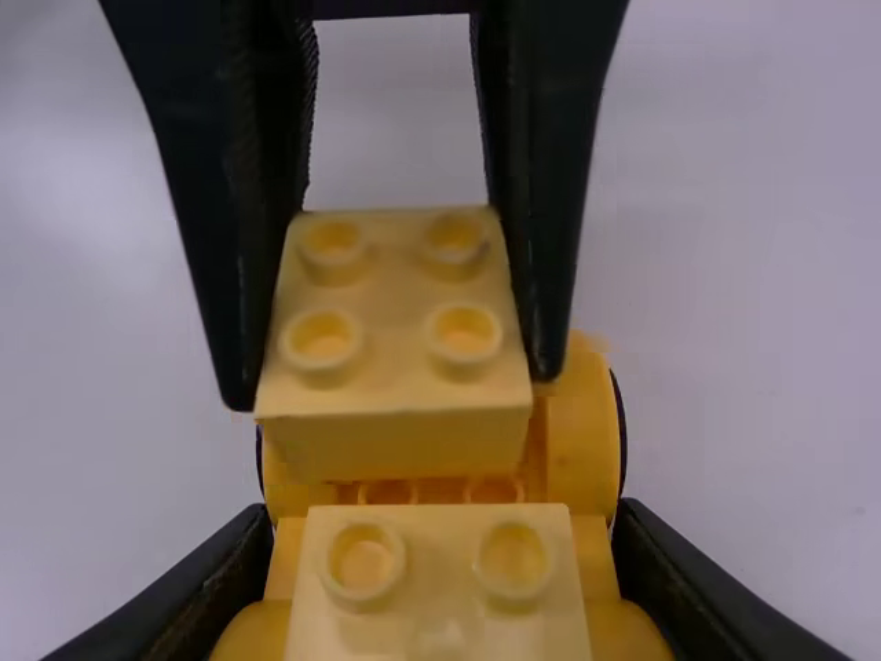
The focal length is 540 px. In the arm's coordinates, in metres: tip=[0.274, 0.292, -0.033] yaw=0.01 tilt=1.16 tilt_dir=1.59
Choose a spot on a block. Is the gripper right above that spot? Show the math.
Block: at (399, 581)
Spot straight below the gripper: (446, 534)
Gap right in the image ≈ -0.004 m
Gap up in the image ≈ -0.018 m
Image right, in the arm's axes = (cos(yaw), sin(yaw)) = (cos(0.01), sin(0.01)) = (1.000, 0.010)
Image up, in the arm's axes = (-sin(yaw), cos(yaw)) = (-0.010, 1.000)
Move = gap right * image right + gap up * image up = -0.004 * (1.000, 0.010) + (-0.018) * (-0.010, 1.000) = (-0.004, -0.018) m
Target = tip + move = (0.274, 0.292) + (-0.004, -0.018) = (0.270, 0.274) m
Length of the move = sqrt((-0.004)^2 + (-0.018)^2) = 0.018 m
Lined up (within 0.02 m)? 0.018 < 0.02, so yes
